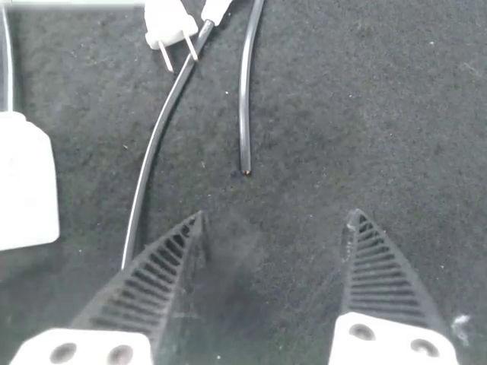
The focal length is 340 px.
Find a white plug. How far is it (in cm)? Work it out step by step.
Position in the image: (170, 26)
Edge pixels: (145, 36), (190, 36)
Apparent size = 190 - 145 = 45 px
Actual size ≈ 2.0 cm
Distance = focal length × actual size / apparent size = 340 × 2.0 / 45 = 15.1 cm
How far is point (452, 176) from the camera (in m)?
0.172
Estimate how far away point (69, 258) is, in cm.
14.9
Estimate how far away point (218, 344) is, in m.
0.148
